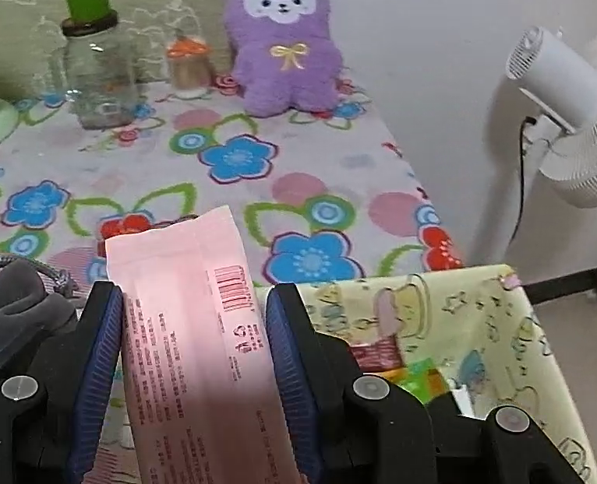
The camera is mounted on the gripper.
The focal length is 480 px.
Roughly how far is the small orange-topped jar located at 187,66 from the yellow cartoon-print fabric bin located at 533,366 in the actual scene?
About 20.9 inches

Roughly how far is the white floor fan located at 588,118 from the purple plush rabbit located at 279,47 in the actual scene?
About 18.3 inches

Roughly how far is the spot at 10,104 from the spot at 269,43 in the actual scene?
About 15.2 inches

